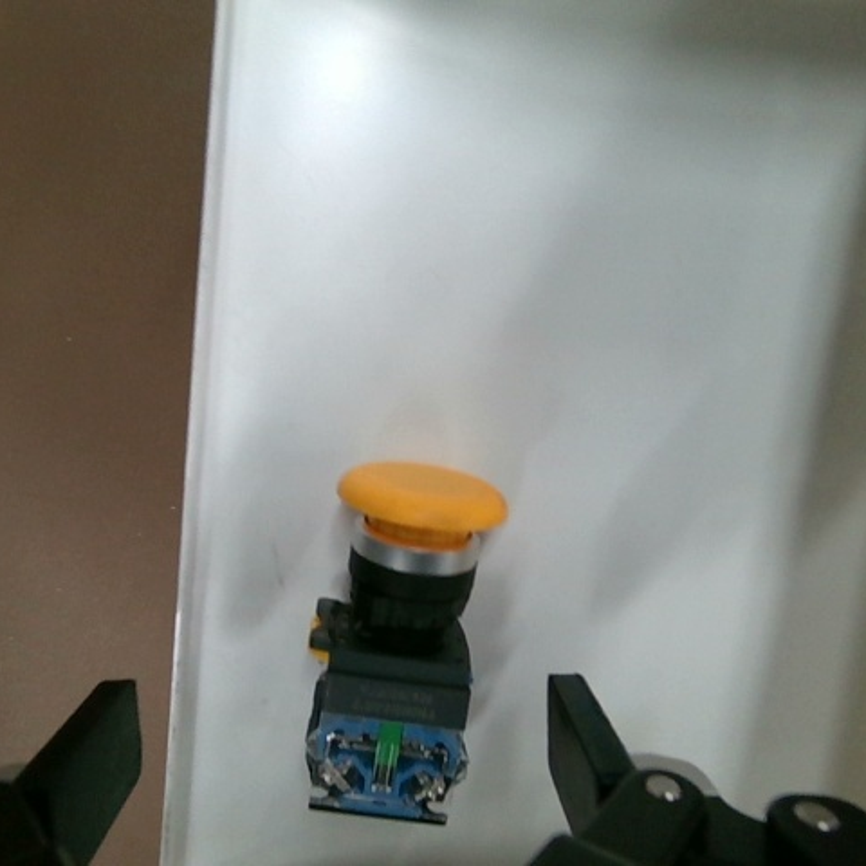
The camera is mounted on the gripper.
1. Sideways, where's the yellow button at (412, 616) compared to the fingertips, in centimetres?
1.6 to the right
